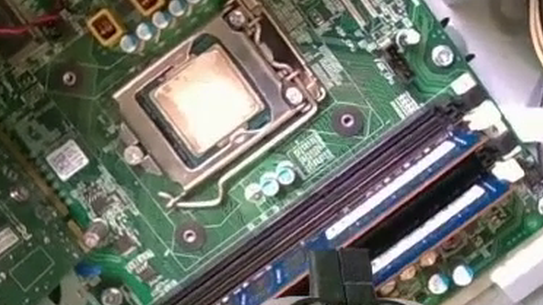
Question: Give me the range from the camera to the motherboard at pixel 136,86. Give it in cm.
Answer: About 21.4 cm.

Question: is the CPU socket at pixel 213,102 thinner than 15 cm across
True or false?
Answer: True

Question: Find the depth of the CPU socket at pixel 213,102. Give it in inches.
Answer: Close to 8.4 in.

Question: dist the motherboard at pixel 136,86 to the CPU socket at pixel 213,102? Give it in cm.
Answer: Roughly 2.9 cm.

